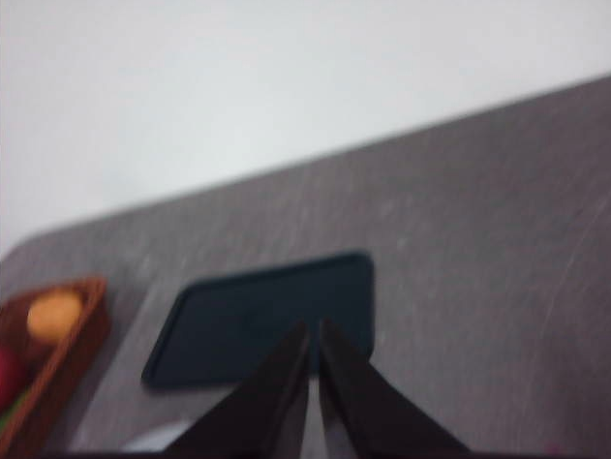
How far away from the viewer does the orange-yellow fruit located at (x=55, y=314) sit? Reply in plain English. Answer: Along the camera's viewing axis, the orange-yellow fruit located at (x=55, y=314) is 0.551 metres out.
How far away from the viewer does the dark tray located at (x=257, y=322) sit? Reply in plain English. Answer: Along the camera's viewing axis, the dark tray located at (x=257, y=322) is 0.498 metres out.
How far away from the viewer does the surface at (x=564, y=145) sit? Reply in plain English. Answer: Along the camera's viewing axis, the surface at (x=564, y=145) is 0.542 metres out.
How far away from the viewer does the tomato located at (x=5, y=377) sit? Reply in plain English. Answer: Along the camera's viewing axis, the tomato located at (x=5, y=377) is 0.510 metres out.
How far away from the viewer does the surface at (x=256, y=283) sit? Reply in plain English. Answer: Along the camera's viewing axis, the surface at (x=256, y=283) is 0.553 metres out.
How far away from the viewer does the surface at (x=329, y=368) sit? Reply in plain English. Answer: Along the camera's viewing axis, the surface at (x=329, y=368) is 0.094 metres out.
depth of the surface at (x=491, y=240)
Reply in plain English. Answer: The range from the camera to the surface at (x=491, y=240) is 0.468 metres.
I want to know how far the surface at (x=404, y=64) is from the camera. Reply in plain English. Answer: The surface at (x=404, y=64) lies at roughly 0.664 metres from the camera.
